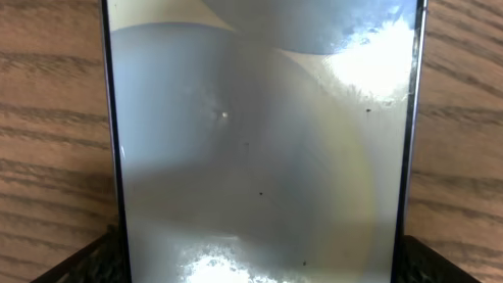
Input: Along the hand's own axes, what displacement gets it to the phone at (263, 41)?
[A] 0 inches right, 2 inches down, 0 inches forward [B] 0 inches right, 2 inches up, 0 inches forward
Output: B
